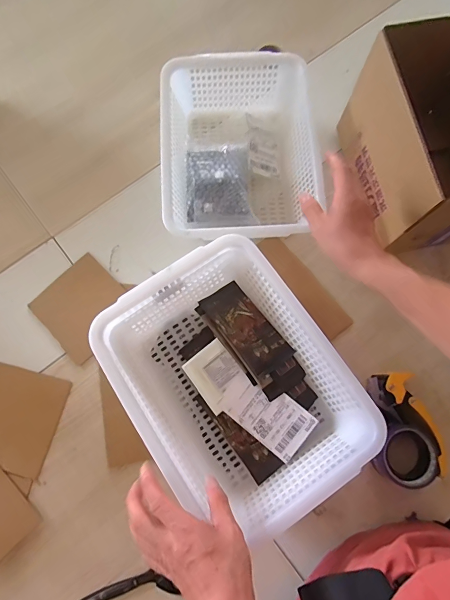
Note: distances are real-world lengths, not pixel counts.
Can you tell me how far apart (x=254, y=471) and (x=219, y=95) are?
67.9cm

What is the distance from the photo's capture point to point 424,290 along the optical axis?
389 mm

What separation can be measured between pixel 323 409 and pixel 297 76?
23.16 inches

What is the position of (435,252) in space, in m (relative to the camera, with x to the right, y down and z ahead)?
(0.392, -0.088, 0.677)

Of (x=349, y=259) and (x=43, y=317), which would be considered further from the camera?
(x=43, y=317)

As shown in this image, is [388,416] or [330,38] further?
[330,38]

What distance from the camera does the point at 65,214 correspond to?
0.706 meters

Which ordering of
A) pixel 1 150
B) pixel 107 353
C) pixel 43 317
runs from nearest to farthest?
pixel 107 353 < pixel 43 317 < pixel 1 150

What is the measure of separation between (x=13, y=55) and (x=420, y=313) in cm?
95.1

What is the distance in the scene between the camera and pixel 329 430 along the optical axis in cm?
53.6

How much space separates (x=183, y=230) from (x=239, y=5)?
2.120 ft

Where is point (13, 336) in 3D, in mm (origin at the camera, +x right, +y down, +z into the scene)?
(-379, 66, 653)

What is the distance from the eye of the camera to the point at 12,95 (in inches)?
30.23

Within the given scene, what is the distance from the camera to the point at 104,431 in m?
0.616

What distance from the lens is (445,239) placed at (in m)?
0.655

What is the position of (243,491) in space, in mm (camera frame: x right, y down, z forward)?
(26, 272, 517)

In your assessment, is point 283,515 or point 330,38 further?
point 330,38

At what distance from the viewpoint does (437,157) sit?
705 mm

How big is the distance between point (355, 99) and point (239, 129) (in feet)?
0.727

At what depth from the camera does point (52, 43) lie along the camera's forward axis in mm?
817

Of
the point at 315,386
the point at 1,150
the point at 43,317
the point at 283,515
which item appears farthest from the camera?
the point at 1,150

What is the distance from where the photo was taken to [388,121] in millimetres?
543

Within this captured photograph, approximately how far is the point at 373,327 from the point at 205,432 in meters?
0.349
